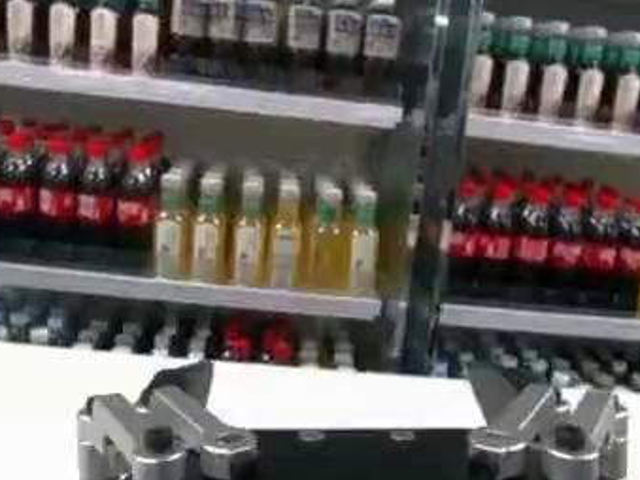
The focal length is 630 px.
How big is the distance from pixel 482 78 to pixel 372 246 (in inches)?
15.16

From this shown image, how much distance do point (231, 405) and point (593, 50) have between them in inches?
40.81

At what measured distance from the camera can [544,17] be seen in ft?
4.644

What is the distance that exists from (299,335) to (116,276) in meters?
0.427

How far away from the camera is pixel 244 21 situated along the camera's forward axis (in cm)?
114.0

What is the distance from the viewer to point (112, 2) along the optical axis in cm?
111.0

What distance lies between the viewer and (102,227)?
1145 mm

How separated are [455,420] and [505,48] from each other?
2.806ft

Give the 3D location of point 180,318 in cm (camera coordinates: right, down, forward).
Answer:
(-31.0, 17.2, 137.7)

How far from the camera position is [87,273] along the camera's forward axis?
44.07 inches

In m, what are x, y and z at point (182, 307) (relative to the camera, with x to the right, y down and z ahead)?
(-0.309, 0.149, 1.394)

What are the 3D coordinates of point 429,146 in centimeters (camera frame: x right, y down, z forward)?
(18.5, -15.9, 105.9)

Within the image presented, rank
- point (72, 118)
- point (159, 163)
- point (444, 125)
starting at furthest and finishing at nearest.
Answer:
1. point (72, 118)
2. point (159, 163)
3. point (444, 125)

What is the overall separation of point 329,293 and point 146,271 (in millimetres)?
345

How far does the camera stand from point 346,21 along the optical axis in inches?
45.44

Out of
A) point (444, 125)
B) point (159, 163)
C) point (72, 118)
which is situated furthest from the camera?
point (72, 118)

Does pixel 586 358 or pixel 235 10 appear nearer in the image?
pixel 235 10

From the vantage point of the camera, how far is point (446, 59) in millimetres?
1045

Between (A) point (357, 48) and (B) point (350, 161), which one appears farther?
(B) point (350, 161)

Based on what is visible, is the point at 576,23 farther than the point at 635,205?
Yes

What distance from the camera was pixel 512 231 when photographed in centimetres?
123.5

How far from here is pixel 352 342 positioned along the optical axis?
1.367m

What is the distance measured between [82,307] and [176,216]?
1.217 ft
